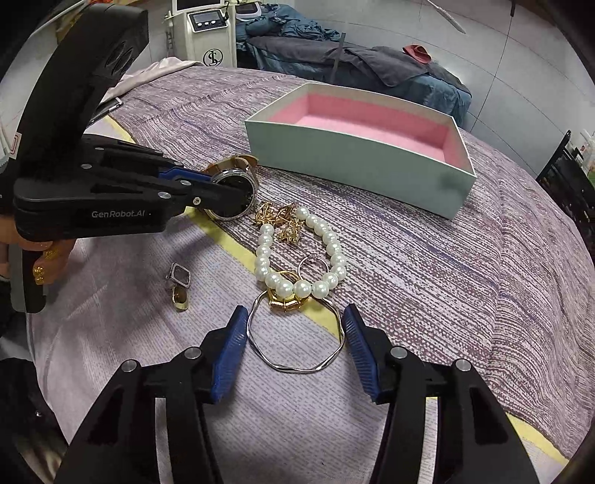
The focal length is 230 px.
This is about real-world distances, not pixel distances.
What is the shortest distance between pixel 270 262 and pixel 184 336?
7.0 centimetres

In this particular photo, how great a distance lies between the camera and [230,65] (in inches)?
42.49

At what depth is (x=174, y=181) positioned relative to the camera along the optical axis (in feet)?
0.355

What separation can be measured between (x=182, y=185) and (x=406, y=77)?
0.827 metres

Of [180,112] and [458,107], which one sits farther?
[458,107]

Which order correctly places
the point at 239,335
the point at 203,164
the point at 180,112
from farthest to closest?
the point at 180,112 > the point at 203,164 > the point at 239,335

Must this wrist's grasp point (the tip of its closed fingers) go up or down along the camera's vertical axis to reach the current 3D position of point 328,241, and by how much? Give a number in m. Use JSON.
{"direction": "up", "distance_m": 0.043}

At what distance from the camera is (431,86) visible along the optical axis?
0.545 m

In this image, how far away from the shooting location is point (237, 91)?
34.6 cm

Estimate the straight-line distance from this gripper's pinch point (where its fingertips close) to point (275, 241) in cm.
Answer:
5.2

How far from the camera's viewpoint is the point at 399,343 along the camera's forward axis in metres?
0.111

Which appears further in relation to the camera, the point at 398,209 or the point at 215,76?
the point at 215,76

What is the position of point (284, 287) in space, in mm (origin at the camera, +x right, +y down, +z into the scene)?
(-7, 20, 123)

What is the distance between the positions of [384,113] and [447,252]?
199mm

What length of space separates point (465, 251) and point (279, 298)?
14.7cm

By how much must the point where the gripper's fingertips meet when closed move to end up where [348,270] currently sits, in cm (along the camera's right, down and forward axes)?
(3.1, -2.4, 1.1)

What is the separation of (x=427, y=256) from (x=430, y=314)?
45 millimetres

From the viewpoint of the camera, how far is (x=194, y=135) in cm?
25.3

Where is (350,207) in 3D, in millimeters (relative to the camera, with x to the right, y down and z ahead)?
(41, -33, 173)

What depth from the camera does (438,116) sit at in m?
0.206

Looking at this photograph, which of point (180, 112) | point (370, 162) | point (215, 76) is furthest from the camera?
point (215, 76)

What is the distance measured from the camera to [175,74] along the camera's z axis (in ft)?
1.547

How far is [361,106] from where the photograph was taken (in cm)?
24.4

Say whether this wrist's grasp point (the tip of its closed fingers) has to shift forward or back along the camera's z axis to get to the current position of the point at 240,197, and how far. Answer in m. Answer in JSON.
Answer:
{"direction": "forward", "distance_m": 0.027}

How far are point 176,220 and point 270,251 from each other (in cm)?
8.8

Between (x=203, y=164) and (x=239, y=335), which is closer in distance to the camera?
(x=239, y=335)

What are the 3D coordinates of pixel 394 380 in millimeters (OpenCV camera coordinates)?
(33, 44, 64)
